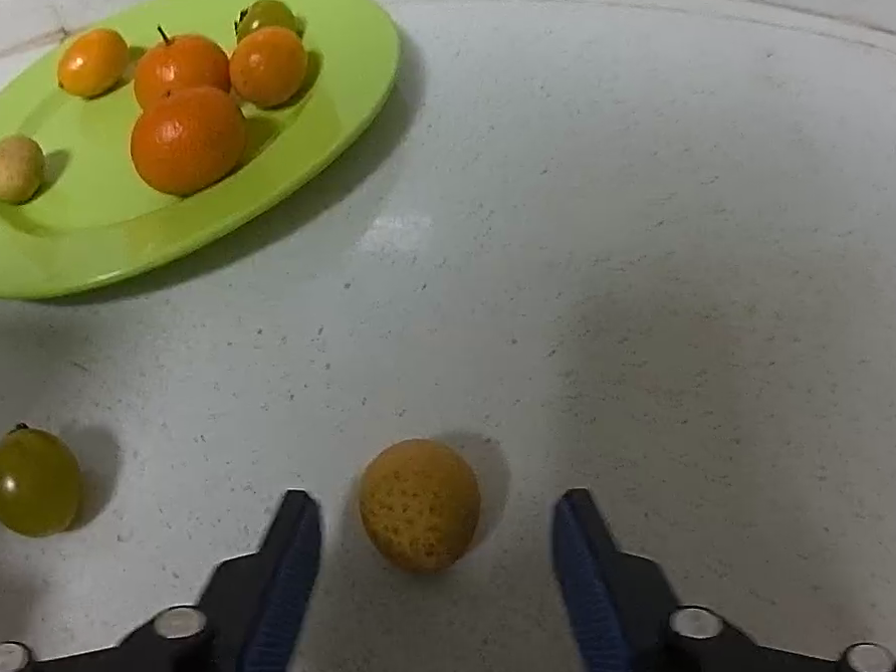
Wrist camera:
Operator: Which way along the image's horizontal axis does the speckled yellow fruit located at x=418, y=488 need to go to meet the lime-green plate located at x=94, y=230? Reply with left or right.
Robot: Left.
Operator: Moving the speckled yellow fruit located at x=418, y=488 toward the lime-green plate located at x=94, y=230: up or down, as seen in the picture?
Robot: Up.
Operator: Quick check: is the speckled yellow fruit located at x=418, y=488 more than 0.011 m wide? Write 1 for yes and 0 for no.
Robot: 1
